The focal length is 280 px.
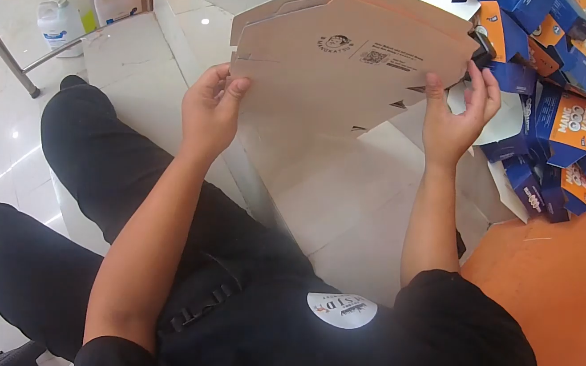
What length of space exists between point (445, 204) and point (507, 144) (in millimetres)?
272

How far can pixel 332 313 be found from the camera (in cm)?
25.0

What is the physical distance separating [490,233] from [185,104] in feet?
2.583

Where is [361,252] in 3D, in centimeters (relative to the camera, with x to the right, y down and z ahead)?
(13.5, 13.6, 51.3)

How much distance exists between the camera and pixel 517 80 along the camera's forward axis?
38.6 centimetres

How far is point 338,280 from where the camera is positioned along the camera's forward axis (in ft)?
1.569

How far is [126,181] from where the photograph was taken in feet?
1.125

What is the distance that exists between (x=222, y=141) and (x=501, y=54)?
52.8 centimetres

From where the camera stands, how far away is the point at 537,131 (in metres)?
0.415

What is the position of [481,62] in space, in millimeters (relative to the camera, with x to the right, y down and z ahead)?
(378, -242, 415)

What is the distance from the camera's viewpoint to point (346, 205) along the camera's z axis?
52.2cm

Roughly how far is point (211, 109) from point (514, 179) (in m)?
0.614

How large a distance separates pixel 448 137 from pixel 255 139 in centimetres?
32.0

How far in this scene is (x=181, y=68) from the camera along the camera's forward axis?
2.089 ft

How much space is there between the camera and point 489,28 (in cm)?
36.9

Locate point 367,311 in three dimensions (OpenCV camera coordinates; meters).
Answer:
(0.077, 0.131, 0.253)

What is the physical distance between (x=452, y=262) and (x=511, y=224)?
0.444 meters

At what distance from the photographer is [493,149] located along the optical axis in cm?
47.3
